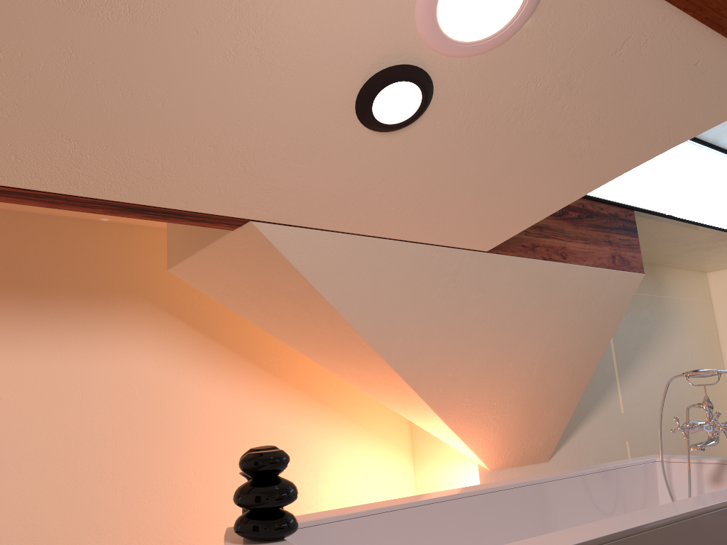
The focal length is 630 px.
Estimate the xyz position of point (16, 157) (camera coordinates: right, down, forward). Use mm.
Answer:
(-862, -348, 1564)

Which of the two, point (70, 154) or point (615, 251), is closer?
point (70, 154)

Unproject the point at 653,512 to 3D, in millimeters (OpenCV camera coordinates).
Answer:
(715, 531, 1552)

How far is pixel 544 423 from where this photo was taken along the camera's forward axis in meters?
3.55

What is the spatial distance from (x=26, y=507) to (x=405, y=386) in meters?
1.69

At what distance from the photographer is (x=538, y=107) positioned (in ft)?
6.79

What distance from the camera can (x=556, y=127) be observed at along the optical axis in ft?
7.15

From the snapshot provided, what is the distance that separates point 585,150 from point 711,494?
4.09 feet

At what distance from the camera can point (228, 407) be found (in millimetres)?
3261

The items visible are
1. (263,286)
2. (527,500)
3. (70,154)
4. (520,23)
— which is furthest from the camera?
(263,286)

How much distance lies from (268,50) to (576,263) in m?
1.95

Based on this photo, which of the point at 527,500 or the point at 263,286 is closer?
the point at 527,500

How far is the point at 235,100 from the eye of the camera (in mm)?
1662

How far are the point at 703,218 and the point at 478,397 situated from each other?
2063 millimetres

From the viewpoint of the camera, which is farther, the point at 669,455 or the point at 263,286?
the point at 669,455

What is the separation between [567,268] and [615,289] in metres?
0.46

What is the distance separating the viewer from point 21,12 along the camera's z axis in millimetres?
1324

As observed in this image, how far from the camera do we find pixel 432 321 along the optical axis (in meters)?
2.67

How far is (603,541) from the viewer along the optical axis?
52.6 inches

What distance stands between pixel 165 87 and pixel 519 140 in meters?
1.19

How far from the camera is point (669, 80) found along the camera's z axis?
2166 mm

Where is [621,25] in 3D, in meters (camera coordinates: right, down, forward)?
(0.78, -0.82, 1.89)

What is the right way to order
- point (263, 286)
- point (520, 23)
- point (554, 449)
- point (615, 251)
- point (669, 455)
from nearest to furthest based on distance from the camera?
point (520, 23) < point (263, 286) < point (669, 455) < point (615, 251) < point (554, 449)
